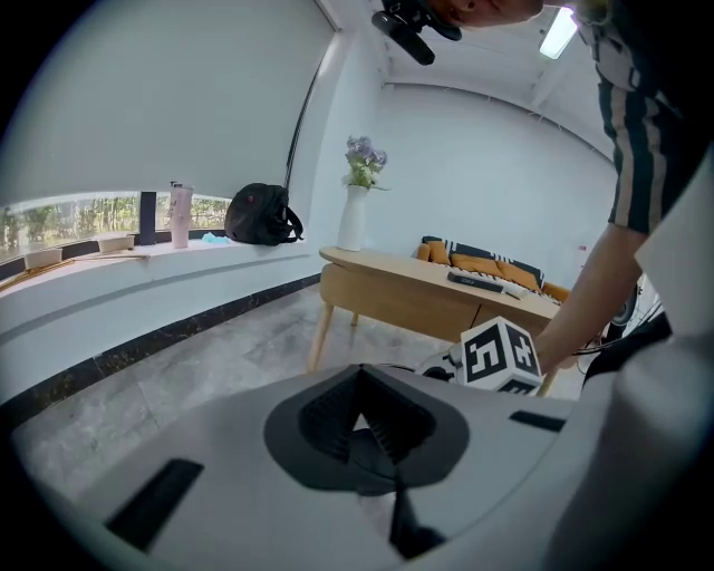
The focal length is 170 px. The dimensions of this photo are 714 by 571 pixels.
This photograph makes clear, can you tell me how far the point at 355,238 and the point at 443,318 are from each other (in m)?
0.406

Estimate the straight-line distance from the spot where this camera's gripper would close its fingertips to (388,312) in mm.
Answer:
307

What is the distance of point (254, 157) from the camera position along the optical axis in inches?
31.62

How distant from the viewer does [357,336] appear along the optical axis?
88.4 centimetres

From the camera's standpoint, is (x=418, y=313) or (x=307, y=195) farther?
(x=307, y=195)

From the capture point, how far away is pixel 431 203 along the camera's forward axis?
173.7 cm

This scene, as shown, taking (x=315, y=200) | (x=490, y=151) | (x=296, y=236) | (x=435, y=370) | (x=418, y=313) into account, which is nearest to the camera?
(x=435, y=370)

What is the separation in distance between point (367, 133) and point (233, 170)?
1.547m

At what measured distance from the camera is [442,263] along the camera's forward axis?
1530 millimetres

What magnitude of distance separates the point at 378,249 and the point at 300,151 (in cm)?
136.3

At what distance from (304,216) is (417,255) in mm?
968

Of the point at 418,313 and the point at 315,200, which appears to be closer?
the point at 418,313

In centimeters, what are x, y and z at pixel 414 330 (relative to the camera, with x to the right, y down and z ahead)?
(14.3, 11.8, 39.8)

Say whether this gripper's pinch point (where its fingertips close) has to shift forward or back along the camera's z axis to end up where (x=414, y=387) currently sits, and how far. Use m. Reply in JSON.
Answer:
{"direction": "back", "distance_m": 0.036}

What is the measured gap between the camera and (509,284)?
0.416m

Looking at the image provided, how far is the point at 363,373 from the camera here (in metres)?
0.097

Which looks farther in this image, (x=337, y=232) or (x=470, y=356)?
(x=337, y=232)

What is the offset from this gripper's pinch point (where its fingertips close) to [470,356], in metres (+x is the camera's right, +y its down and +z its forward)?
(0.117, 0.027, 0.047)

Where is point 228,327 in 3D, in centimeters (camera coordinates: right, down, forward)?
(-63.7, 21.7, 70.0)

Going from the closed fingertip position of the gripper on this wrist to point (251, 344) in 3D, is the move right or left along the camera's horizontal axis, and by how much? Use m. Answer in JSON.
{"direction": "left", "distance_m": 0.473}

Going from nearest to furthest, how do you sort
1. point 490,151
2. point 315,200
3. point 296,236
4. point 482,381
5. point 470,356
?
1. point 482,381
2. point 470,356
3. point 296,236
4. point 315,200
5. point 490,151

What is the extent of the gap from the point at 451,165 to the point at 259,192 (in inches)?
78.04

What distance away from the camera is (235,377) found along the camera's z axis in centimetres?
46.9

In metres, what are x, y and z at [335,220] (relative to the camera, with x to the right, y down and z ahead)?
(-0.203, -0.592, 1.504)

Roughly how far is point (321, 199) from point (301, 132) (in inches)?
22.79

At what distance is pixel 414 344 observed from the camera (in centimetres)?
89.7

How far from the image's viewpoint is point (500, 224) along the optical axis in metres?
1.513
